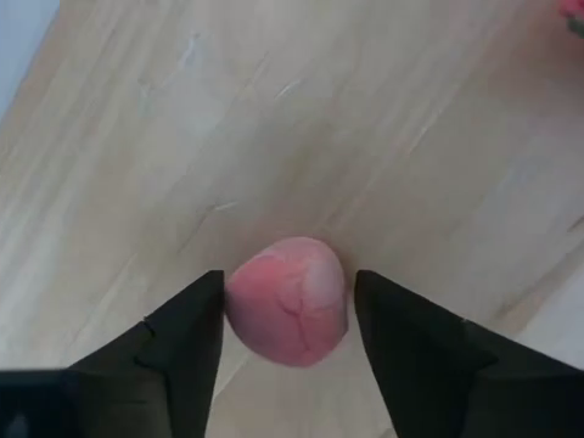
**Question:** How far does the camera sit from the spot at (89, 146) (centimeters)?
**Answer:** 10.9 cm

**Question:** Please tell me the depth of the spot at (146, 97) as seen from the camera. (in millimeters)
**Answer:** 107 mm

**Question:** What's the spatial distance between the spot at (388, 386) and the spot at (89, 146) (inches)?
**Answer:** 4.0 in

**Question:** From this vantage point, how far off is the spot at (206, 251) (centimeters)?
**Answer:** 11.3 cm

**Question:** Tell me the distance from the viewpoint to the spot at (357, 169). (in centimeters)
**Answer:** 10.9 cm

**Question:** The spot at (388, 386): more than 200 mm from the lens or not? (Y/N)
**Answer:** N

